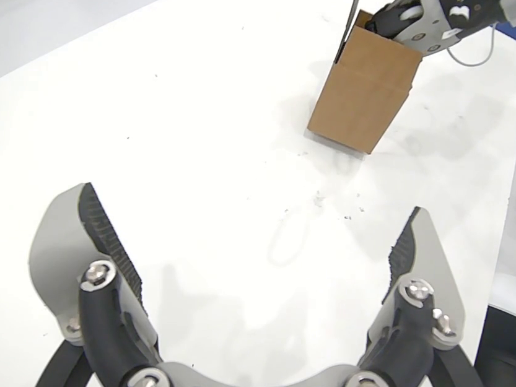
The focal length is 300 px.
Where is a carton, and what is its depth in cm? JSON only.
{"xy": [365, 93], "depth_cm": 29.2}
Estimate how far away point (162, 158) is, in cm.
31.7
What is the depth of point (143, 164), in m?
0.310
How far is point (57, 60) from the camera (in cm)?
37.6
